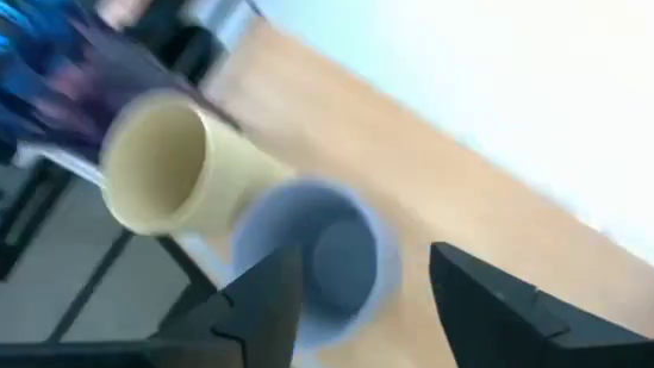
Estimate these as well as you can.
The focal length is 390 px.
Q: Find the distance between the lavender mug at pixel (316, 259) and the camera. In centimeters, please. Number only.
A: 28.9
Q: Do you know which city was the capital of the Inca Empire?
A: Cusco
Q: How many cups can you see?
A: I can see two cups.
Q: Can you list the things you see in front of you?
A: I see a pale yellow cup, a grey-blue cup, a light wooden surface, a bright white area, some dark blurry clutter and my dark gripper fingers.
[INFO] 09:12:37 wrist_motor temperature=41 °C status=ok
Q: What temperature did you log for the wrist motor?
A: 41 °C
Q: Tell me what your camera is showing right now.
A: It's a blurry, tilted view of a pair of cup-shaped containers near the edge of a wooden surface, with my gripper's jaws reaching in from the bottom.
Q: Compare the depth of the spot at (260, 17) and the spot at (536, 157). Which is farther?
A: spot at (260, 17)
